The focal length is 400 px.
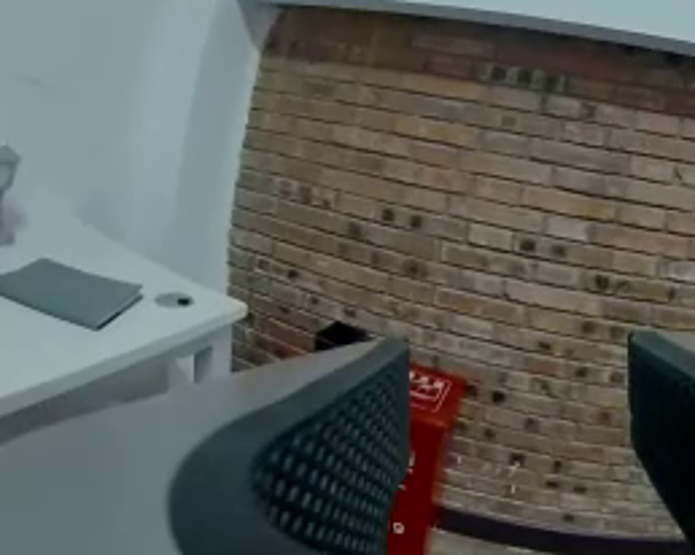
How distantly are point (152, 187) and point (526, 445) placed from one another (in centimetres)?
118.0

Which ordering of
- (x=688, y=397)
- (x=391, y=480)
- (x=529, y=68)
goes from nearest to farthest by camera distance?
(x=688, y=397) → (x=391, y=480) → (x=529, y=68)

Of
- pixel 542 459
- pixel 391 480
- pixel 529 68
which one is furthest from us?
pixel 542 459

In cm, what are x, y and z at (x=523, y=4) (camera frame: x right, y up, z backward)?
(32.8, 55.4, -64.7)

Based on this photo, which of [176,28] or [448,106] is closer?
[448,106]

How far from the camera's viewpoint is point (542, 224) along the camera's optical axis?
0.867 metres

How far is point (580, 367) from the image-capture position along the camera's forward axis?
0.903 metres

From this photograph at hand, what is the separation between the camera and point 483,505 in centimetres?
112.1

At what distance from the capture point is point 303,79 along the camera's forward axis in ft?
3.584

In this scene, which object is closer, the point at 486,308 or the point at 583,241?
the point at 583,241

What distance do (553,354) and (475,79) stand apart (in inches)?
27.87

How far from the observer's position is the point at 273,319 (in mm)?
1284

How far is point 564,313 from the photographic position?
0.891 m

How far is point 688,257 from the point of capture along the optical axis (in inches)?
28.30

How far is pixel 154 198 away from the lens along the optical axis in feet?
3.756

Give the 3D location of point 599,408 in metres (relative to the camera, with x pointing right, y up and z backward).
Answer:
(0.579, -0.364, -0.904)

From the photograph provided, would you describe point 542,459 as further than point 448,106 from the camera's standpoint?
Yes

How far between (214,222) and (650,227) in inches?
46.07

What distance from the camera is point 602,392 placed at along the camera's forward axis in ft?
2.926

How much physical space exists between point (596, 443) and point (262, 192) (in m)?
1.120

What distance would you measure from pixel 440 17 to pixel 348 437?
3.462 ft

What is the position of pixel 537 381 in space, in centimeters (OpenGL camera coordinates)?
(44.1, -27.9, -96.1)

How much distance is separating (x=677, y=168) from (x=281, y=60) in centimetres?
111.3
